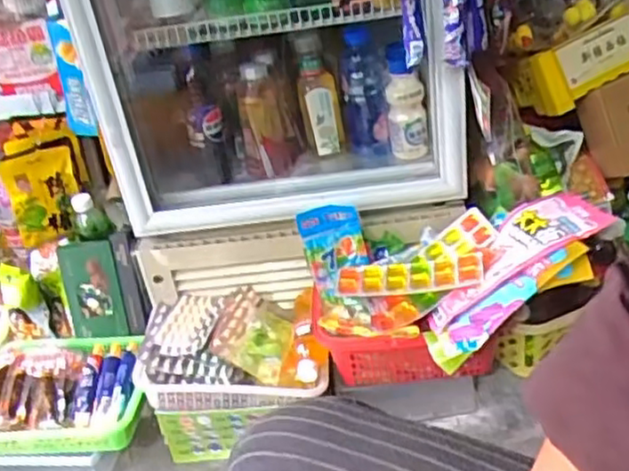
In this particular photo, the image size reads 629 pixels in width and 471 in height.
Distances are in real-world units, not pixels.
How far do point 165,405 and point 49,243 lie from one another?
337 millimetres

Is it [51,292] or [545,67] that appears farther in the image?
[51,292]

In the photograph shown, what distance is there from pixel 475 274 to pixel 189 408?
0.436 metres

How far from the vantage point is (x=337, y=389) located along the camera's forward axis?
1034 mm

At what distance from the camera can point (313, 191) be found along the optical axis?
3.455ft

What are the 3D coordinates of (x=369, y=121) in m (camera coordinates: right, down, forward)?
(0.087, -0.180, 1.111)

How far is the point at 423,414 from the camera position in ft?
3.430

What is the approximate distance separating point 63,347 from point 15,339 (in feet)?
0.280

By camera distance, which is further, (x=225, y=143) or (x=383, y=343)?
(x=225, y=143)

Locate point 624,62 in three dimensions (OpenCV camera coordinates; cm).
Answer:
(47.9, -26.8, 107.5)

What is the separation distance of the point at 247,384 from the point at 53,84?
1.881 feet

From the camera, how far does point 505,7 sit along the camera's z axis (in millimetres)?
924

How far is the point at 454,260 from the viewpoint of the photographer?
964 millimetres

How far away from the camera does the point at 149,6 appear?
1008mm

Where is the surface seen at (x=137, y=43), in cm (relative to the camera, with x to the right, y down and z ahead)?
(-25.1, -27.3, 101.5)

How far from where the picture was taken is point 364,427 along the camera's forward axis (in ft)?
1.504

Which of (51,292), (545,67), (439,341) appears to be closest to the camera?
(439,341)

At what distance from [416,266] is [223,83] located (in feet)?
1.290

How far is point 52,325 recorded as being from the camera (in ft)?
3.709

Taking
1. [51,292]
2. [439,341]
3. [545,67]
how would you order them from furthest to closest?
[51,292] → [545,67] → [439,341]

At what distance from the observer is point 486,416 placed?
104.3 cm

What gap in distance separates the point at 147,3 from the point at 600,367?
854 millimetres

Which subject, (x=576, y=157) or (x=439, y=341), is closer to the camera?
(x=439, y=341)
